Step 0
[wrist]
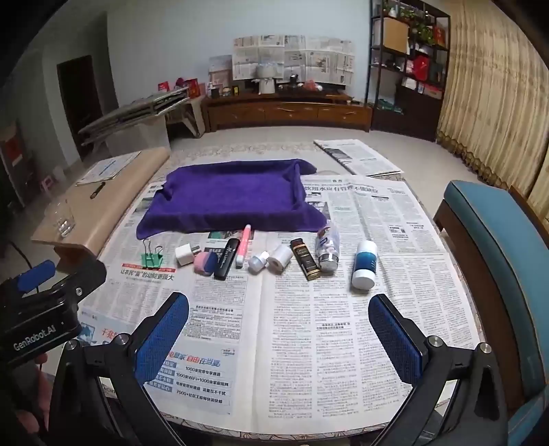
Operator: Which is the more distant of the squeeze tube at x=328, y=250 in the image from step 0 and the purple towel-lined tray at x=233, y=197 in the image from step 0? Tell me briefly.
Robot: The more distant is the purple towel-lined tray.
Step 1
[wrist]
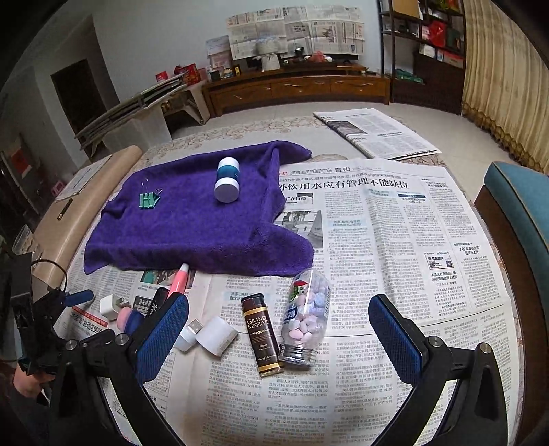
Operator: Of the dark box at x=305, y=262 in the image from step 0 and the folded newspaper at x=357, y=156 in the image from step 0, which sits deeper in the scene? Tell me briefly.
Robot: Farther: the folded newspaper
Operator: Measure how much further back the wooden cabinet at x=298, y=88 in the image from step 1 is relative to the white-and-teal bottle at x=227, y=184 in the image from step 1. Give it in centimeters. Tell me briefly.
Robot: The gap is 136.3 centimetres.
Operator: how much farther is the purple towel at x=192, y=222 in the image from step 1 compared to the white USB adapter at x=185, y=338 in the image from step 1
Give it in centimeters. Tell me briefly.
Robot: The purple towel at x=192, y=222 in the image from step 1 sits 11.8 centimetres further back.
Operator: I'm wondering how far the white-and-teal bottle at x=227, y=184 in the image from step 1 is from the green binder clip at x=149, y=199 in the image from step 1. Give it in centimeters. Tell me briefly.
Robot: It's about 17.3 centimetres.
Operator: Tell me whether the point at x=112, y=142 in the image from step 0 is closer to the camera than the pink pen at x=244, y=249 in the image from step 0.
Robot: no
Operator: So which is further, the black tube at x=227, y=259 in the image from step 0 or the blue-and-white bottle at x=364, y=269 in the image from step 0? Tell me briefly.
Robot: I think the black tube.
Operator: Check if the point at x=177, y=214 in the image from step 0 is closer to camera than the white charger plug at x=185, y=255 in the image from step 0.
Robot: no
